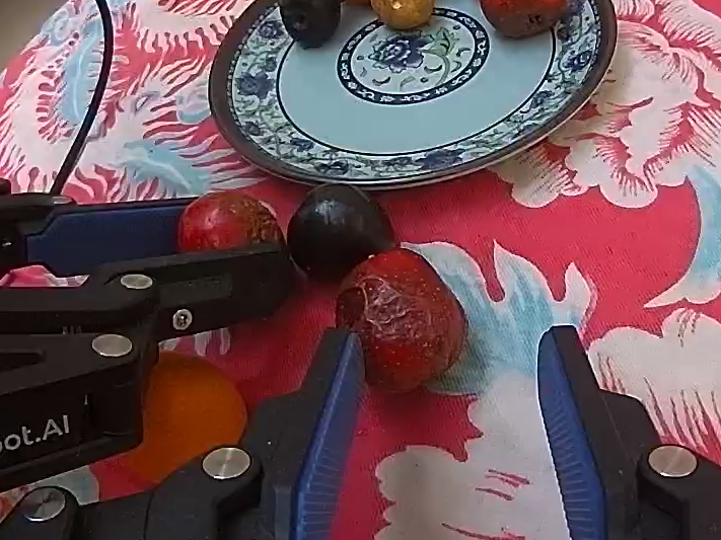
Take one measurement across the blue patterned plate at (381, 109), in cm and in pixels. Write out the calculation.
Actual span: about 14.2 cm
Edges: (212, 112), (616, 26)
Span in the image = sqrt((616 - 212)^2 + (112 - 26)^2) = 413 px
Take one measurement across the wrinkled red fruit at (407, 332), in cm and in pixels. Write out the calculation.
Actual span: about 3.1 cm
Edges: (368, 259), (432, 378)
Span in the image = sqrt((432 - 368)^2 + (378 - 259)^2) = 135 px
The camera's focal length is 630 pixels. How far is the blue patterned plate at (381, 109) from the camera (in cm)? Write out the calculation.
Depth = focal length * actual span / span in the image = 630 * 14.2 / 413 = 21.7 cm
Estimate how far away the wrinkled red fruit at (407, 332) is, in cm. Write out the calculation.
Depth = focal length * actual span / span in the image = 630 * 3.1 / 135 = 14.5 cm
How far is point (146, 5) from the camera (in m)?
0.294
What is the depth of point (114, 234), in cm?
15.2
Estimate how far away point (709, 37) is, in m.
0.217
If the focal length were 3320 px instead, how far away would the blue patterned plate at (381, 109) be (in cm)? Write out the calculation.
Depth = focal length * actual span / span in the image = 3320 * 14.2 / 413 = 114.2 cm
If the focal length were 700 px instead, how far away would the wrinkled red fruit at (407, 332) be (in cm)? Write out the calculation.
Depth = focal length * actual span / span in the image = 700 * 3.1 / 135 = 16.1 cm
